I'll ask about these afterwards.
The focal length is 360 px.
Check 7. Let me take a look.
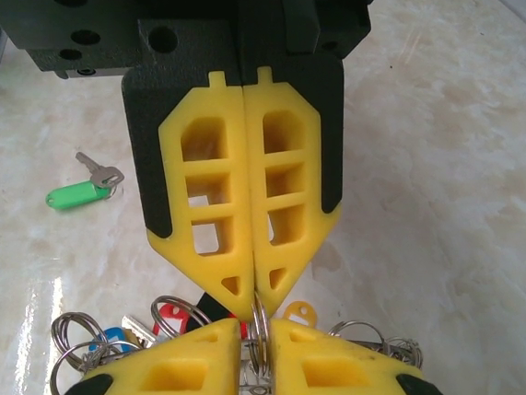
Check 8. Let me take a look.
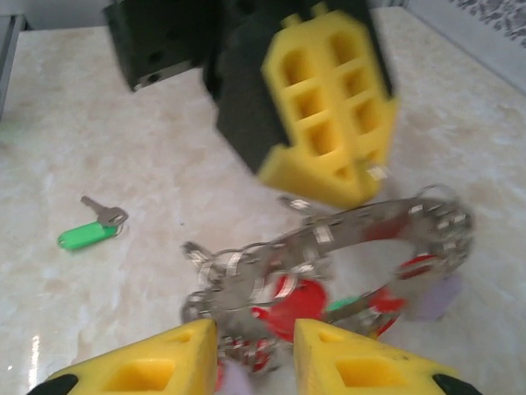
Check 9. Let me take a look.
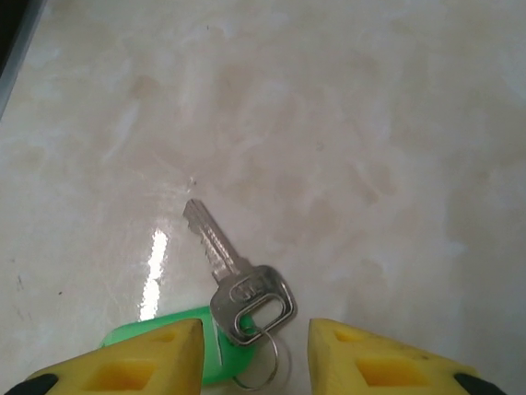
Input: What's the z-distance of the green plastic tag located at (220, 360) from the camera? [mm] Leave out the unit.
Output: 106
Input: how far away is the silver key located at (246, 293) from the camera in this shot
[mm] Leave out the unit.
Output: 115
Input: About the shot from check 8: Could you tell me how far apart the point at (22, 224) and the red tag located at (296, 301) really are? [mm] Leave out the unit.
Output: 294
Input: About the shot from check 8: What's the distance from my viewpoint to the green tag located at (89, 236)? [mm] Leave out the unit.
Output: 308
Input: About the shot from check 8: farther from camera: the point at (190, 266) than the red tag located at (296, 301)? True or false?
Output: True.
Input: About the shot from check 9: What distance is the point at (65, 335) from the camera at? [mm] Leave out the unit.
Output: 116
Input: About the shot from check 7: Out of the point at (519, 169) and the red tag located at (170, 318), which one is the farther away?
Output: point at (519, 169)
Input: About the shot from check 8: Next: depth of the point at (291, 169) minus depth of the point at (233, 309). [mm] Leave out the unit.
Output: -25
